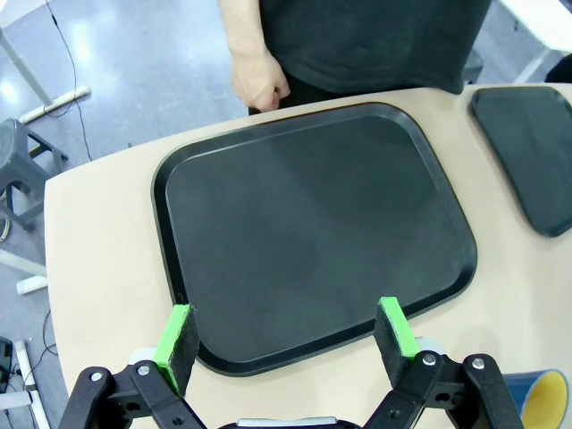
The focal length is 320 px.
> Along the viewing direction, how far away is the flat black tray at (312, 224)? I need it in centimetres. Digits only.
35.0
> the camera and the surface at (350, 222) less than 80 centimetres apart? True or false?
True
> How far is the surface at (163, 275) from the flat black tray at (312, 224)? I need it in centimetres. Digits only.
17.0
